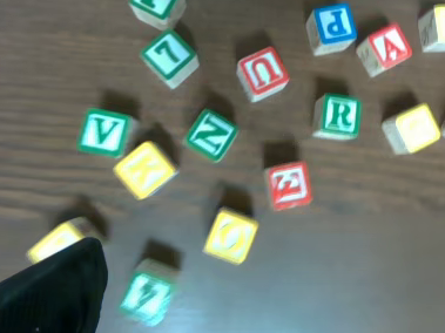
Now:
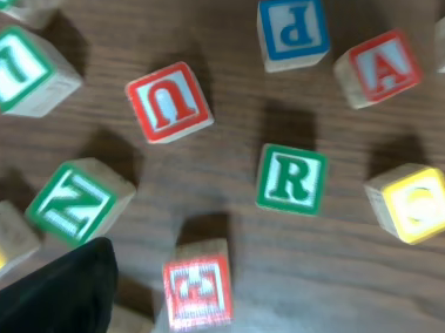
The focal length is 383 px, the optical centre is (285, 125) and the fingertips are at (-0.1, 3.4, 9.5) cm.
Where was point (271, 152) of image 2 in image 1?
[328, 97]
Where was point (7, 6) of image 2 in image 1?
[166, 17]
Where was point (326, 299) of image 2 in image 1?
[363, 199]
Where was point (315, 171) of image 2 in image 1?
[354, 110]
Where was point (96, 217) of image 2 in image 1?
[226, 142]
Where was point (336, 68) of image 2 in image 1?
[358, 50]
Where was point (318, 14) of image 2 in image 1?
[348, 16]
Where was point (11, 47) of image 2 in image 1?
[168, 41]
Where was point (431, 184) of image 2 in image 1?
[424, 116]
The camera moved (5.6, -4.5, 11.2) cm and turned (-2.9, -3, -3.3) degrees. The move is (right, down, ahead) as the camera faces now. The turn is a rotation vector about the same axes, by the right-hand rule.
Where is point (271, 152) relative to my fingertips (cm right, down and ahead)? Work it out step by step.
Match in image 1: (328, 97)
Lens distortion: small
Without the rotation = (328, 97) rotated by (2.9, 3, 3.3) degrees = (351, 80)
Parallax in x = 351 − 271 = 80 px
Pixels from centre = 351 − 285 = 66 px
Depth = (focal length × move right − pixels from centre × move ahead) ÷ parallax = (383 × 5.6 − 66 × 11.2) ÷ 80 = (2144.8 − 739.2) ÷ 80 = 1405.6 ÷ 80 = 17.6 cm
Right of the camera = (x − centre x) × depth ÷ focal length = (271 − 285) × 17.6 ÷ 383 = -0.6 cm
Down from the camera = (y − centre y) × depth ÷ focal length = (152 − 125) × 17.6 ÷ 383 = 1.2 cm
Offset = (right, down, depth) − fingertips = (-0.6, 1.2, 17.6) − (-0.1, 3.4, 9.5) = (-0.5, -2.2, 8.1) cm
Is that point where the fingertips would close? no
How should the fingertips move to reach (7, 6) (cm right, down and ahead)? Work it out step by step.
Match in image 1: (166, 17)
Lens distortion: small
Without the rotation = (166, 17) rotated by (2.9, 3, 3.3) degrees = (193, -9)
Parallax in x = 193 − 7 = 186 px
Pixels from centre = 193 − 285 = -92 px
Depth = (focal length × move right − pixels from centre × move ahead) ÷ parallax = (383 × 5.6 − (-92) × 11.2) ÷ 186 = (2144.8 − (-1030.4)) ÷ 186 = 3175.2 ÷ 186 = 17.1 cm
Right of the camera ≈ -12.6 cm
Down from the camera ≈ -5.4 cm
Offset = (right, down, depth) − fingertips = (-12.6, -5.4, 17.1) − (-0.1, 3.4, 9.5) = (-12.5, -8.8, 7.6) cm
Is that point where the fingertips would close? no
